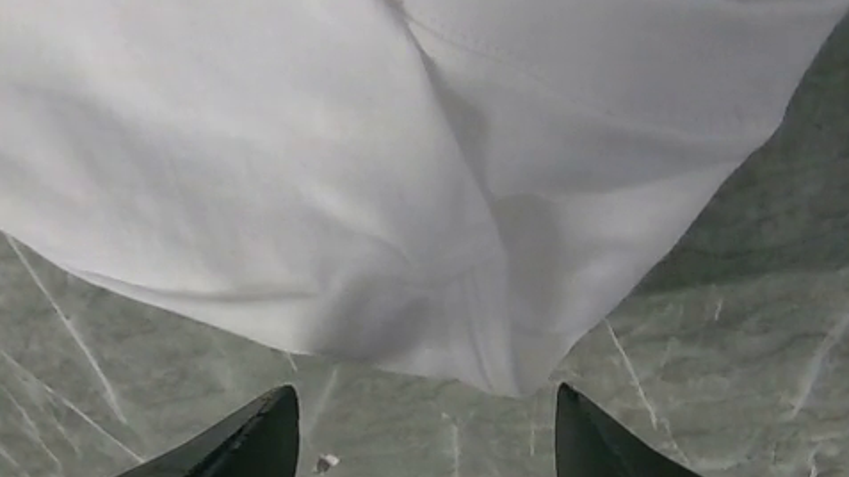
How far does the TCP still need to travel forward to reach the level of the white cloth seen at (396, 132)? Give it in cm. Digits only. 3.2
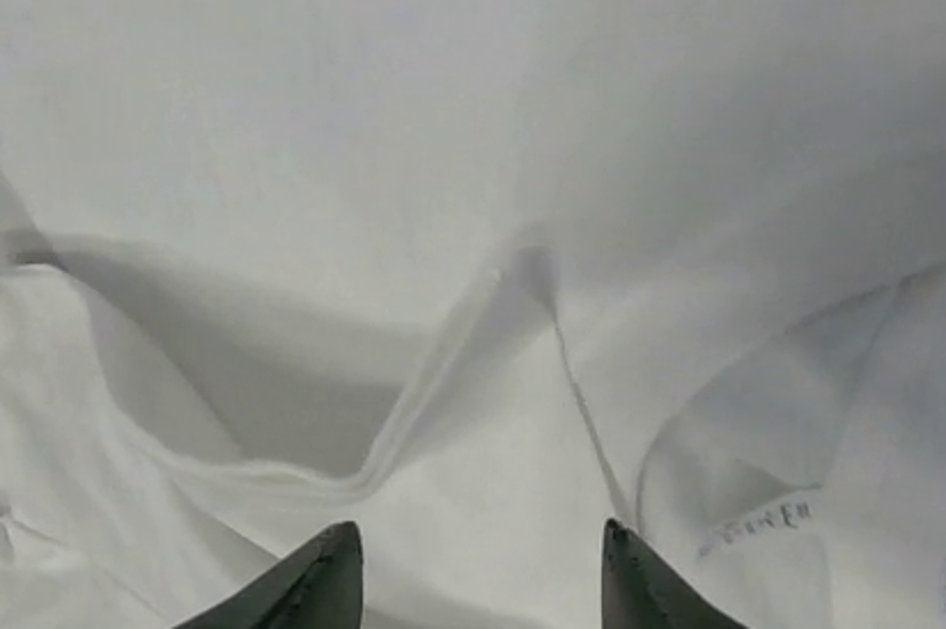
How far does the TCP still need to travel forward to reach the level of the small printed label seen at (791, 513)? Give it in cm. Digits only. 4.0
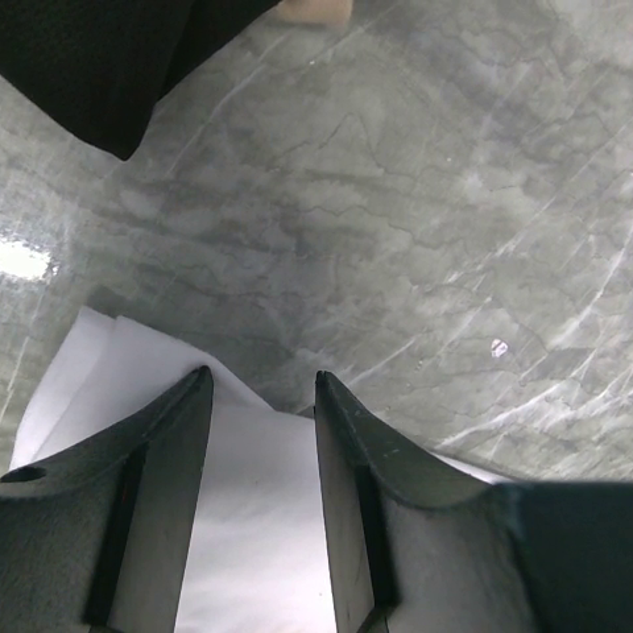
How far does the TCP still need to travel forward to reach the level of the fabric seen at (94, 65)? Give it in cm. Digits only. 1.2
